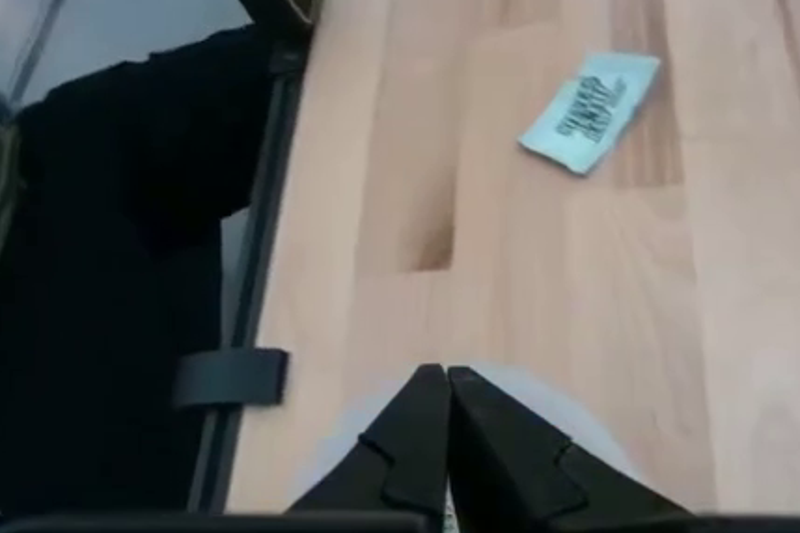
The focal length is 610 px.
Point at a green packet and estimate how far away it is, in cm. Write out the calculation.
Location: (573, 135)
Edges: (553, 159), (637, 54)
Apparent size = sqrt((637 - 553)^2 + (159 - 54)^2) = 134 px
Physical size: about 6.1 cm
Distance from the camera = focal length * physical size / apparent size = 610 * 6.1 / 134 = 27.8 cm
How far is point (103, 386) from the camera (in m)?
0.55
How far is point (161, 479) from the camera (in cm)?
52.9
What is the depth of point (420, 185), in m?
0.28
